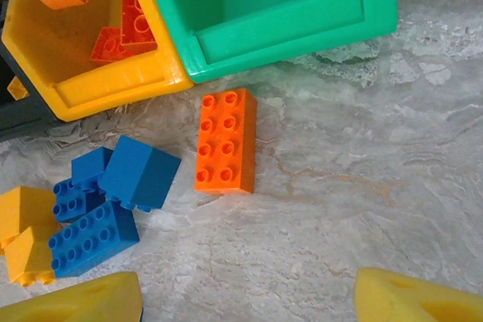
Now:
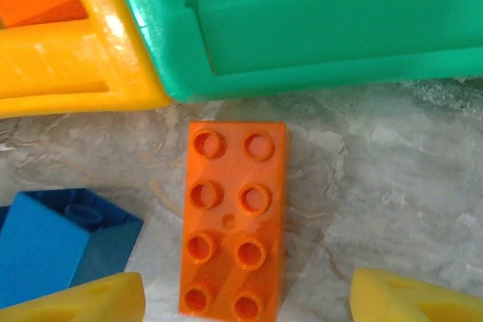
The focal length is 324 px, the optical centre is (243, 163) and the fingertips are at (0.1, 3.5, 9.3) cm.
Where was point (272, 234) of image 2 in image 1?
[238, 139]
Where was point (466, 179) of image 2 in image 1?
[346, 109]
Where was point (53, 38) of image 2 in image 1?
[143, 60]
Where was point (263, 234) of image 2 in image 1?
[234, 139]
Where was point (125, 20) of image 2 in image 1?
[172, 47]
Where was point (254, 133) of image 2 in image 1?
[229, 93]
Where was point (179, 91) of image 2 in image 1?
[194, 74]
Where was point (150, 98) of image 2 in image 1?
[183, 81]
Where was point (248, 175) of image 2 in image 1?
[226, 112]
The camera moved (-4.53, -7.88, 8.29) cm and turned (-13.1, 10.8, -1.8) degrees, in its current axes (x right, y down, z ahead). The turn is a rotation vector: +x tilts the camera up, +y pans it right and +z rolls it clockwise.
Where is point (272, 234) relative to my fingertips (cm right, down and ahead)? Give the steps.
Match in image 1: (238, 139)
Lens distortion: small
Without the rotation = (238, 139) rotated by (13.1, -10.8, 1.8) degrees = (176, 59)
Parallax in y = 59 - 234 = -175 px
Pixels from centre = 59 - 163 = -104 px
Depth = (focal length · move down - pixels from centre · move ahead) / parallax = (324 · (-7.88) - (-104) · 8.29) / (-175) = (-2553.12 - (-862.16)) / (-175) = -1690.96 / (-175) = 9.7 cm
Right of the camera = (x - centre x) · depth / focal length = (272 - 243) · 9.7 / 324 = 0.9 cm
Down from the camera = (y - centre y) · depth / focal length = (234 - 163) · 9.7 / 324 = 2.1 cm
Offset = (right, down, depth) - fingertips = (0.9, 2.1, 9.7) - (0.1, 3.5, 9.3) = (0.8, -1.4, 0.4) cm
Would closing now pinch that exact spot? maybe
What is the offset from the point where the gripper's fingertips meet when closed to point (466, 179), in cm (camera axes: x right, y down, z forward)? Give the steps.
Match in image 1: (346, 109)
Lens distortion: small
Without the rotation = (346, 109) rotated by (13.1, -10.8, 1.8) degrees = (289, 35)
Parallax in x = 289 - 466 = -177 px
Pixels from centre = 289 - 243 = 46 px
Depth = (focal length · move right - pixels from centre · move ahead) / parallax = (324 · (-4.53) - 46 · 8.29) / (-177) = (-1467.72 - 381.34) / (-177) = -1849.06 / (-177) = 10.4 cm
Right of the camera = (x - centre x) · depth / focal length = (466 - 243) · 10.4 / 324 = 7.2 cm
Down from the camera = (y - centre y) · depth / focal length = (179 - 163) · 10.4 / 324 = 0.5 cm
Offset = (right, down, depth) - fingertips = (7.2, 0.5, 10.4) - (0.1, 3.5, 9.3) = (7.1, -3.0, 1.1) cm
Would closing now pinch that exact spot? no
